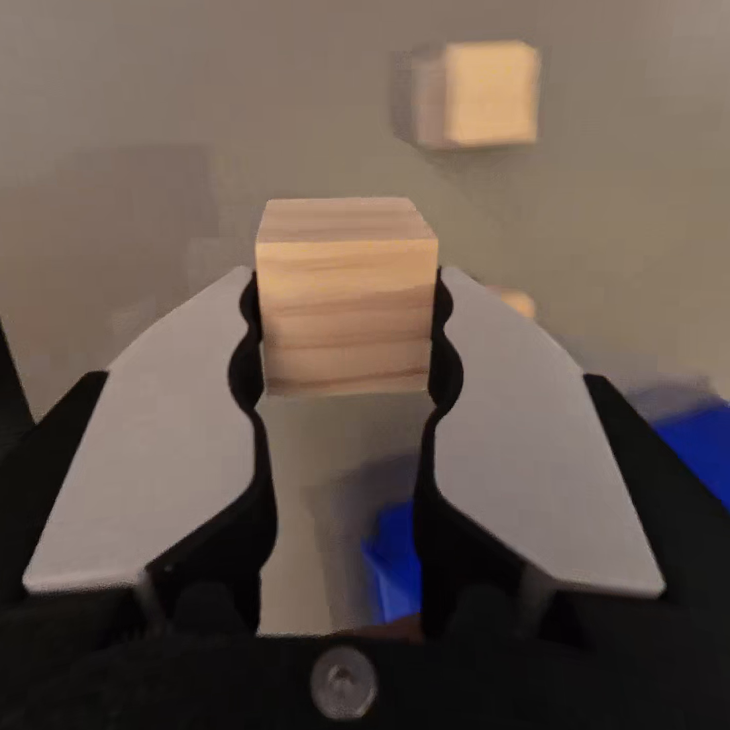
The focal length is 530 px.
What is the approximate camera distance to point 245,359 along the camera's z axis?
0.334 feet

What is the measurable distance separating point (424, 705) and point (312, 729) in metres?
0.01

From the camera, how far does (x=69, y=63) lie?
0.20 meters

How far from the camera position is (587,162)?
289 mm

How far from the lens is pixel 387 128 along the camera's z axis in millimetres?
247

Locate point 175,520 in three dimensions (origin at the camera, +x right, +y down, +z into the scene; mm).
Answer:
(-24, 19, 69)

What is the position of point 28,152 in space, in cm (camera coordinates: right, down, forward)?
(-13.6, -8.6, 20.3)

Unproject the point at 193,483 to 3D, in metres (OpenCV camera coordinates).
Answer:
(-0.023, 0.016, 0.074)

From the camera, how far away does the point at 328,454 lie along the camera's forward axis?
0.30 m

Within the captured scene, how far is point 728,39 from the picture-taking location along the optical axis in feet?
0.96

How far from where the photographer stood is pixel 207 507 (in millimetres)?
71

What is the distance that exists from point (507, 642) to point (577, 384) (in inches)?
1.88

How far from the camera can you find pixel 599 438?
0.272ft

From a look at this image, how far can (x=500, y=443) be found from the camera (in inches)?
3.19
